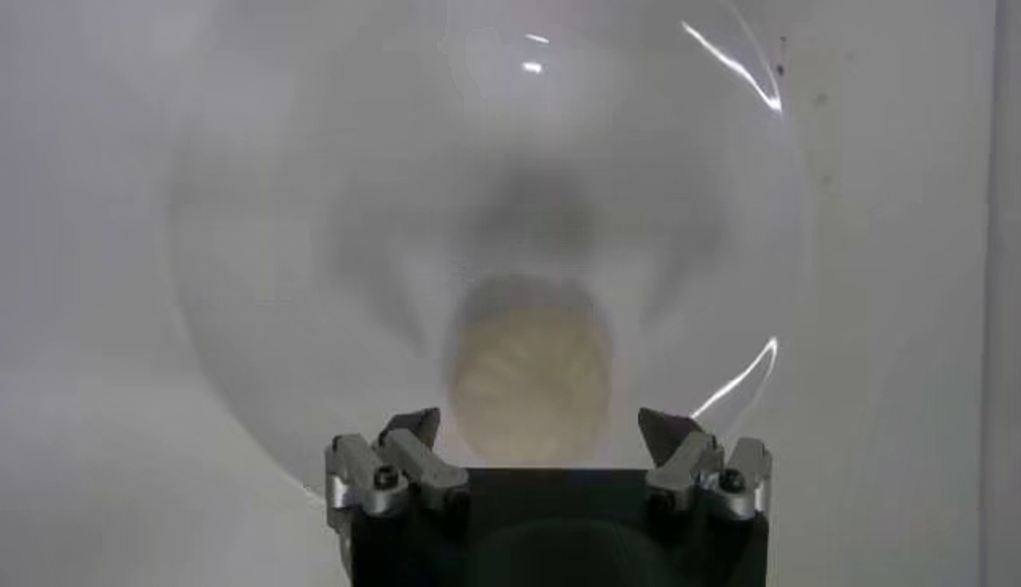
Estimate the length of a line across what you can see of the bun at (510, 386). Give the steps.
Actual span ≈ 8.4 cm
Edge pixels: (452, 386), (608, 386)
Span in pixels = 608 - 452 = 156 px
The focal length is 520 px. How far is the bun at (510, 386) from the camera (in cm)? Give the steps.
Distance = focal length * actual span / span in pixels = 520 * 8.4 / 156 = 28.0 cm
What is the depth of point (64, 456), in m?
0.24
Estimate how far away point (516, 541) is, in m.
0.13
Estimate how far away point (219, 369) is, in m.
0.25
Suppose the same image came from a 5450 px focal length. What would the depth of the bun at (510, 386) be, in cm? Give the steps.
Distance = focal length * actual span / span in pixels = 5450 * 8.4 / 156 = 293.5 cm
